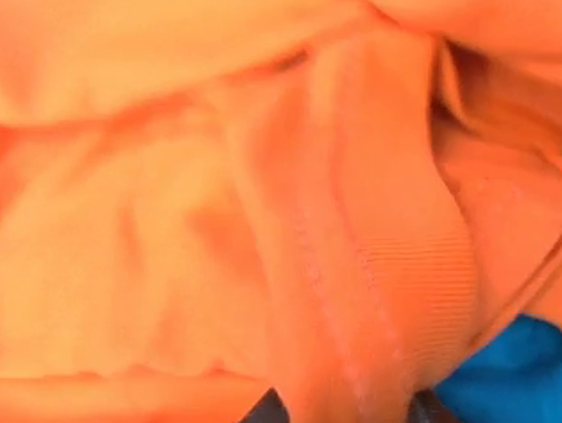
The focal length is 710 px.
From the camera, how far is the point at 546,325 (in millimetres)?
146

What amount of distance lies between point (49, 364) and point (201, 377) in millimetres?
41

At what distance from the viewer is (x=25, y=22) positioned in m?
0.189

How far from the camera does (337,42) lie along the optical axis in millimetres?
163

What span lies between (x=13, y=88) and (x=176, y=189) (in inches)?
1.90

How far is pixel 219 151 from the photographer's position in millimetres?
184

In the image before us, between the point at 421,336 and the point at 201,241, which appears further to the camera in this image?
the point at 201,241

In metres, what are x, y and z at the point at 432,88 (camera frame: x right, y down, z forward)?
(0.034, -0.027, 0.160)

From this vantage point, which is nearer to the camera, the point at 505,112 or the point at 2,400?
the point at 505,112

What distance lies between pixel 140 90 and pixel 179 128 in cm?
1.5

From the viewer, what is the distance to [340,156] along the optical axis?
0.141 meters

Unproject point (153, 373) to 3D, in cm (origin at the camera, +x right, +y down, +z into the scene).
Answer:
(-3.3, 4.2, 18.4)

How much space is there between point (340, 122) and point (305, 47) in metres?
0.030

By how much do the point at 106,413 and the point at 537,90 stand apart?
13.4cm

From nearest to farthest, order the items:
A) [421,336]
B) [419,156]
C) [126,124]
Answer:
[421,336] → [419,156] → [126,124]

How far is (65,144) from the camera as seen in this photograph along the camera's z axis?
20.4 cm

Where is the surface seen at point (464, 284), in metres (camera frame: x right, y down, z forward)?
(0.034, 0.013, 0.129)

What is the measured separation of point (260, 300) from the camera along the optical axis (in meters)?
0.165

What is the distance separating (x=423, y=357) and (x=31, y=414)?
0.119 metres

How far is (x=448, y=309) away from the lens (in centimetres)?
12.6

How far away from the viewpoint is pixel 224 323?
16.9 centimetres

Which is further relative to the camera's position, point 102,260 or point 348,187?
point 102,260

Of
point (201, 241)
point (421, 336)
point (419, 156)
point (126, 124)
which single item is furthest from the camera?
point (126, 124)
